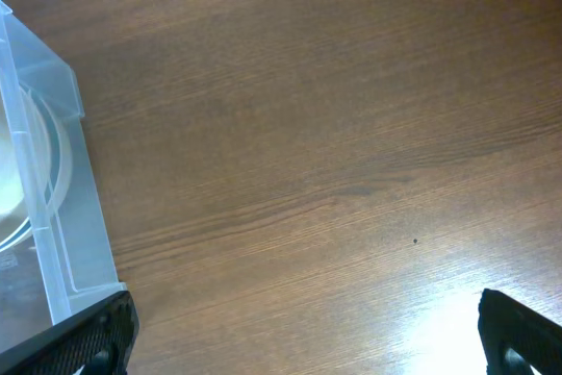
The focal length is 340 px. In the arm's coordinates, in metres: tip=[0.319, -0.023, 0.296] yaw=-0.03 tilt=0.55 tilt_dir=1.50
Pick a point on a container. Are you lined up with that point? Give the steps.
Container: pixel (45, 275)
Spot straight below the gripper: (293, 247)
Error right in the image: about -0.195 m
Error up in the image: about -0.017 m
Image right, in the arm's axes = (cos(yaw), sin(yaw)) = (cos(-0.03), sin(-0.03)) = (1.000, -0.030)
Image up, in the arm's axes = (-sin(yaw), cos(yaw)) = (0.030, 1.000)
Move = error right * image right + error up * image up = -0.195 * (1.000, -0.030) + (-0.017) * (0.030, 1.000) = (-0.196, -0.011) m
Goal = tip + move = (0.319, -0.023) + (-0.196, -0.011) = (0.123, -0.034) m
Length of the move = sqrt((-0.196)^2 + (-0.011)^2) = 0.196 m
Lined up (within 0.02 m)? 0.196 >= 0.02, so no
